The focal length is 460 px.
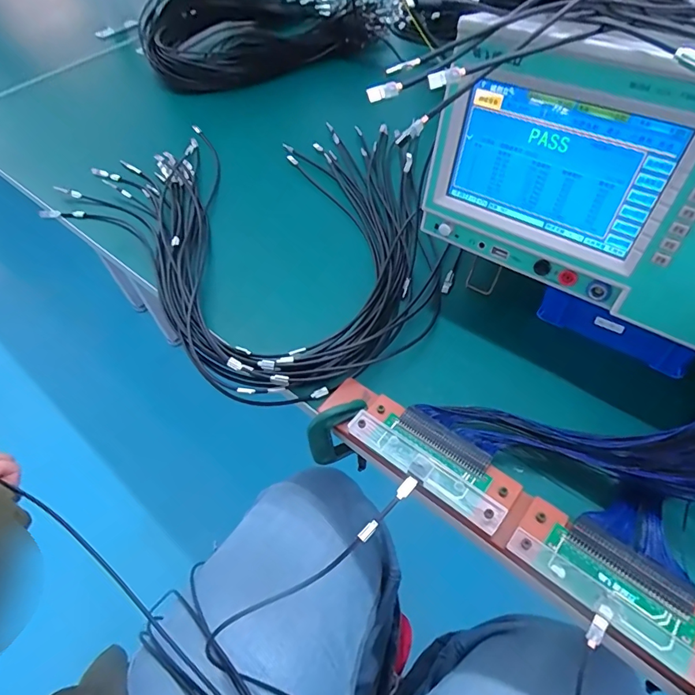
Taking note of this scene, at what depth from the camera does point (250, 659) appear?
1.345 ft

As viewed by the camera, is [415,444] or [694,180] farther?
[415,444]

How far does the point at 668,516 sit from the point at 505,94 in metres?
0.331

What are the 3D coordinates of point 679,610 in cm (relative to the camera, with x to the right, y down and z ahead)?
(21.9, 17.3, 30.3)

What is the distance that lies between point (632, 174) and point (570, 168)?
41mm

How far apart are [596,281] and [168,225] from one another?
49.2cm

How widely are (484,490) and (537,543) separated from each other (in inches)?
2.02

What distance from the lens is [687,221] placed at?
30.5cm

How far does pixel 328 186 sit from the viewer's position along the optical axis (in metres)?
0.641

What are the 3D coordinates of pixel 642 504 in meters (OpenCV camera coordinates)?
(0.223, 0.119, 0.347)

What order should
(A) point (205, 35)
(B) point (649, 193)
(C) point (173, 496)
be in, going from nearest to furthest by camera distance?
1. (B) point (649, 193)
2. (A) point (205, 35)
3. (C) point (173, 496)

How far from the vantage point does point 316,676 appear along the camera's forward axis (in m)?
0.426

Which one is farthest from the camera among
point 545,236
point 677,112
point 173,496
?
point 173,496

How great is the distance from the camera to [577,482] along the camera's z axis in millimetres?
372

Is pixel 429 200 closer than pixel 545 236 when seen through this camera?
No

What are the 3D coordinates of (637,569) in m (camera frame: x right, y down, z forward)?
(0.200, 0.153, 0.317)

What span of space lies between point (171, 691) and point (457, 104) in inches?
22.37

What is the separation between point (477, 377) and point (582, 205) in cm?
20.9

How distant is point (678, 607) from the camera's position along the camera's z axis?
11.94 inches

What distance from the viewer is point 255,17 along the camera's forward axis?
95.7 cm

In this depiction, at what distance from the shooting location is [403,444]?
38.2 cm

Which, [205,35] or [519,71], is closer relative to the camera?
[519,71]

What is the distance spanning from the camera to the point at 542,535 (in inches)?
13.30
